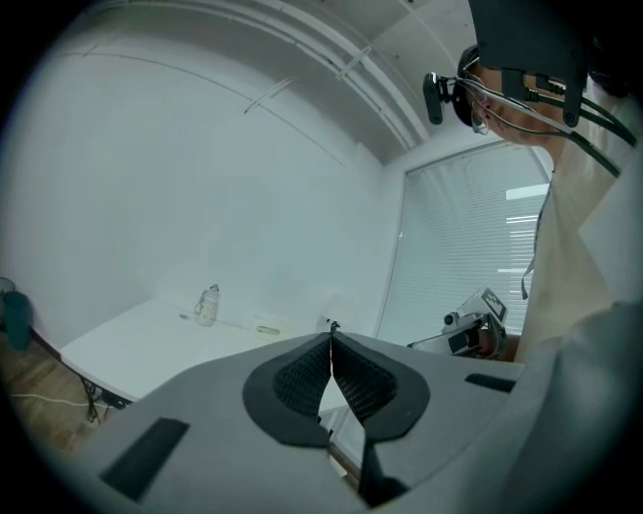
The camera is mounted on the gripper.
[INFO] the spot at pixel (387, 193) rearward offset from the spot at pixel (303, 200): 43.4cm
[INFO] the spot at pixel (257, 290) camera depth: 76.0cm
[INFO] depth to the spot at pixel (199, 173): 61.2cm
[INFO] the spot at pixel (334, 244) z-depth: 103.6cm
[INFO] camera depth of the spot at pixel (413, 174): 121.6cm
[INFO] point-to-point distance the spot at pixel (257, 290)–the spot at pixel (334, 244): 56.2cm
